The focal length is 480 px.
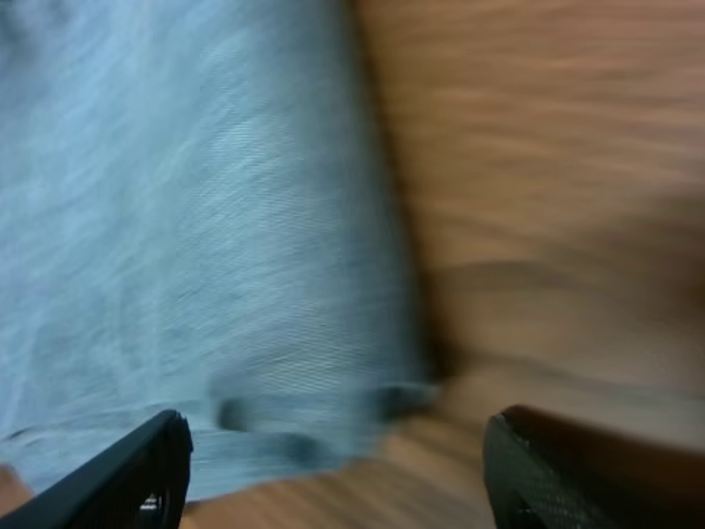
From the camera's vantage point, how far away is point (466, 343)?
108 mm

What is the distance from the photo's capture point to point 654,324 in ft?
0.286

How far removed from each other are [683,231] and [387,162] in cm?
6.8

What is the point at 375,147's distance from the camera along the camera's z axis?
12.7cm

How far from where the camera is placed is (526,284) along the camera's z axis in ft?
0.334

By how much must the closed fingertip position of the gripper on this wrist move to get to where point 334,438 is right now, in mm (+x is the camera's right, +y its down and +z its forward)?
(-1, 10, 26)

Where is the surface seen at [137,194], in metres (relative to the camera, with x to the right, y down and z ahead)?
(-0.078, -0.025, 0.170)

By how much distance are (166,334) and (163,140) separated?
0.065m

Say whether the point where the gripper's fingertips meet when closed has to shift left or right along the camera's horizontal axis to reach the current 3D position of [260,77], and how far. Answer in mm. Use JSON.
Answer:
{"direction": "left", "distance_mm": 22}

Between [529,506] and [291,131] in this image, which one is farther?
[291,131]

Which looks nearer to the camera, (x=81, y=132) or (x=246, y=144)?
(x=246, y=144)

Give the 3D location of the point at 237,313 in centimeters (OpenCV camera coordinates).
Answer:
(-3.3, 1.4, 13.5)

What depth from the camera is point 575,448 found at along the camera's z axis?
0.300 ft

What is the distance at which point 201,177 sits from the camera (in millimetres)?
145

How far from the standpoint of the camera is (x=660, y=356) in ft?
0.282

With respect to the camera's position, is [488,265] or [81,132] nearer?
[488,265]

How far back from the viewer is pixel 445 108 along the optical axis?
120mm

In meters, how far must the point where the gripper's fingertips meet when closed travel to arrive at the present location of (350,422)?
0.023

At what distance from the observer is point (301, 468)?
0.130 metres

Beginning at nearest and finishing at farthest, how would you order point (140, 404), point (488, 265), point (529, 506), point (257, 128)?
point (529, 506) < point (488, 265) < point (257, 128) < point (140, 404)

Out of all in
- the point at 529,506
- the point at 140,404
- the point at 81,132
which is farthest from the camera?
the point at 81,132

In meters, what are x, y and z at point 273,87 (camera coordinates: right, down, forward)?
(-0.021, -0.047, 0.126)

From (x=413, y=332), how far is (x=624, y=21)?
79 millimetres

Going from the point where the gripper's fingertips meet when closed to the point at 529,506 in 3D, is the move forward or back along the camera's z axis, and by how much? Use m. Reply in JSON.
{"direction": "back", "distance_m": 0.017}

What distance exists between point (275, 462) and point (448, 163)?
0.094 m
